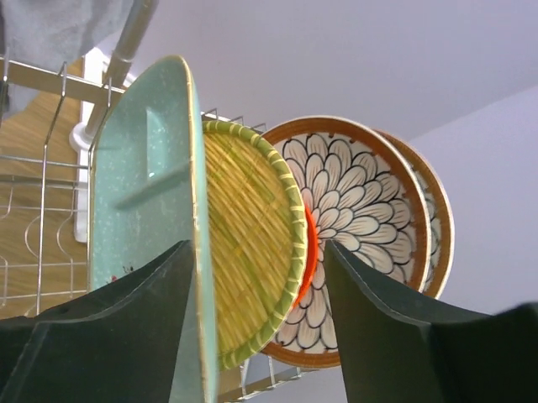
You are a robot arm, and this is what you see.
Would the gripper's fingertips need to travel more than 6 in in a straight line to reach the pale green plate @ (x=143, y=210)? Yes or no?
Answer: no
Using the pale green plate @ (x=143, y=210) as the anchor, say whether the yellow woven plate @ (x=248, y=252) is right or left of it in the image.
Answer: right
